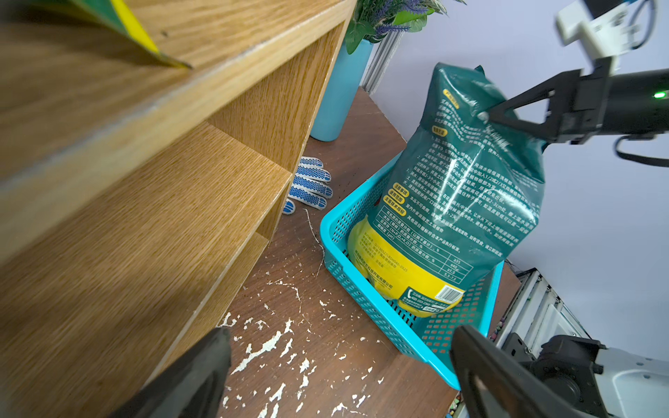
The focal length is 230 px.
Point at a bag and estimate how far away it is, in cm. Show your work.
Pixel: (456, 209)
Endpoints: (403, 308), (496, 125)
Size in pixels = √((496 − 403)² + (308 − 125)²) = 205 px
Actual size ≈ 26.6 cm
Distance from the camera = focal length × actual size ÷ size in pixels = 230 × 26.6 ÷ 205 = 29.8 cm
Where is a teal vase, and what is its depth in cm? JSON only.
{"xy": [349, 66], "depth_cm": 42.5}
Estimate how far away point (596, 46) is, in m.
0.24
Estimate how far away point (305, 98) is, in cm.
19.1
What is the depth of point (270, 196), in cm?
22.3
